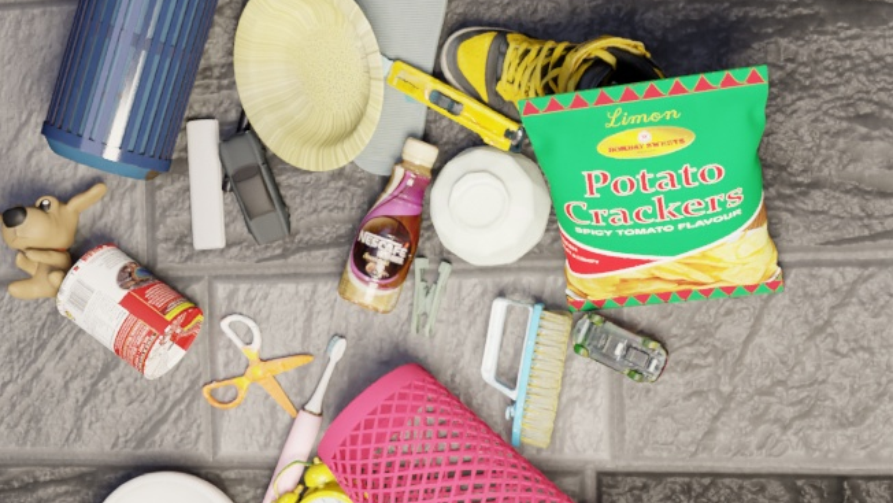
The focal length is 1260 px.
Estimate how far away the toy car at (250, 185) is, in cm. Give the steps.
Edges: (232, 134), (274, 242)
Physical size across the line of sight ≈ 11.4 cm
Size in pixels = √((274 − 232)² + (242 − 134)²) = 116 px
Distance = focal length × physical size / size in pixels = 1260 × 11.4 / 116 = 123.8 cm
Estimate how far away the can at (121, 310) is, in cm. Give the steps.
Edges: (71, 266), (186, 353)
Physical size across the line of sight ≈ 14.4 cm
Size in pixels = √((186 − 71)² + (353 − 266)²) = 144 px
Distance = focal length × physical size / size in pixels = 1260 × 14.4 / 144 = 126.0 cm
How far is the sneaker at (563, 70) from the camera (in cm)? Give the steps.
Edges: (439, 57), (663, 75)
Physical size across the line of sight ≈ 20.2 cm
Size in pixels = √((663 − 439)² + (75 − 57)²) = 225 px
Distance = focal length × physical size / size in pixels = 1260 × 20.2 / 225 = 113.1 cm
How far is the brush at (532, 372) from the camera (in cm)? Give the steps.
Edges: (538, 302), (513, 445)
Physical size across the line of sight ≈ 13.5 cm
Size in pixels = √((538 − 513)² + (445 − 302)²) = 145 px
Distance = focal length × physical size / size in pixels = 1260 × 13.5 / 145 = 117.3 cm
